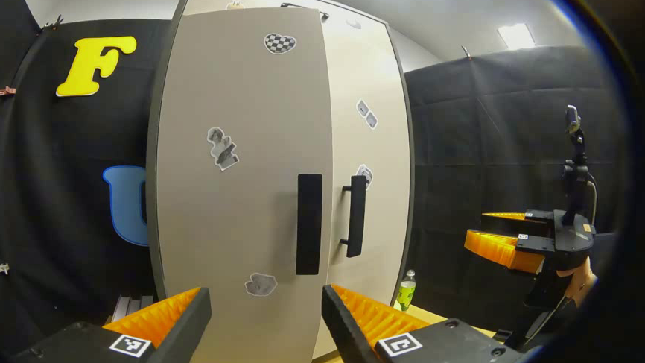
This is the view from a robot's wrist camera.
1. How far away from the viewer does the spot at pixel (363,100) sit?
50.4cm
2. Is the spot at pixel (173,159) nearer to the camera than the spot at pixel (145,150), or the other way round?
the spot at pixel (173,159)
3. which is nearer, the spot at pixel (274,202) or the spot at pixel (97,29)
the spot at pixel (274,202)
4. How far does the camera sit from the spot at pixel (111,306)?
52.8cm
